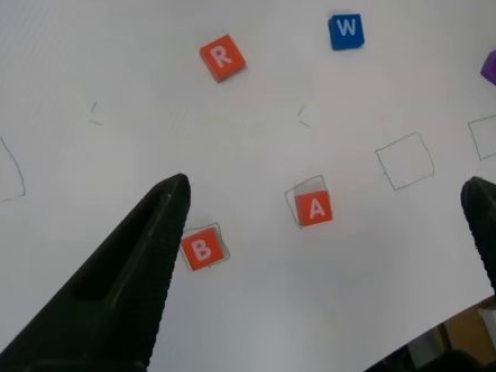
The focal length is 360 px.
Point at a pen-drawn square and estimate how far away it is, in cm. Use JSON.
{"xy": [405, 157], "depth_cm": 38.9}
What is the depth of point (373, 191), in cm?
37.9
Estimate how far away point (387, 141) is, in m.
0.383
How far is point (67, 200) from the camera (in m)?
0.302
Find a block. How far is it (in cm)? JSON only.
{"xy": [220, 54], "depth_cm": 31.9}
